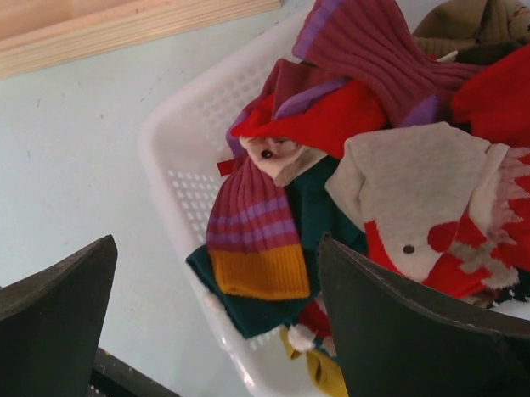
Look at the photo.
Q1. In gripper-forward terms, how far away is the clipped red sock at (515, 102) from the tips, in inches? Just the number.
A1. 4.8

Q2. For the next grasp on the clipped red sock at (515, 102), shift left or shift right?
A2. right

